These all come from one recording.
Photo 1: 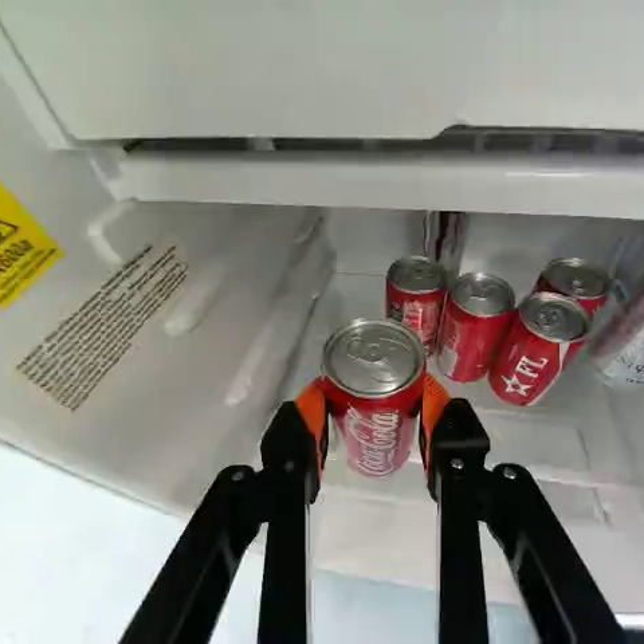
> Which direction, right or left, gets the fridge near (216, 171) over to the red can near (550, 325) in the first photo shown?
right
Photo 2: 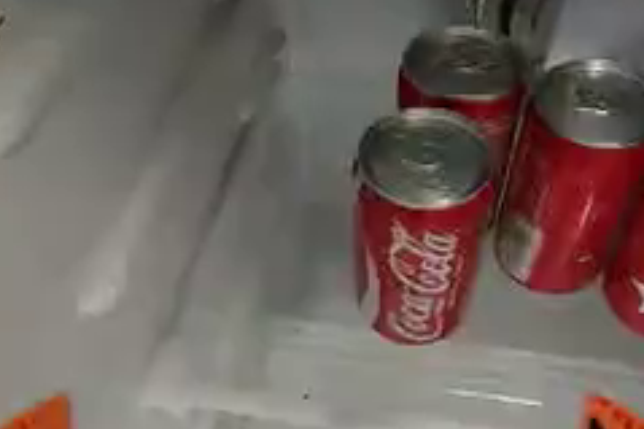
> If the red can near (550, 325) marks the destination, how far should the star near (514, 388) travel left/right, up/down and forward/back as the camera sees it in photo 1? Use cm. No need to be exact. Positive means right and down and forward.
[1, -6, -5]
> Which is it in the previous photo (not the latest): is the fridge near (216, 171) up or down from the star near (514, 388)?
up
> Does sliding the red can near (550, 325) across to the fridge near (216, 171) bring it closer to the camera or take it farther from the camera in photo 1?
closer
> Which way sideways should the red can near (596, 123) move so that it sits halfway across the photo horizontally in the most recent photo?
left
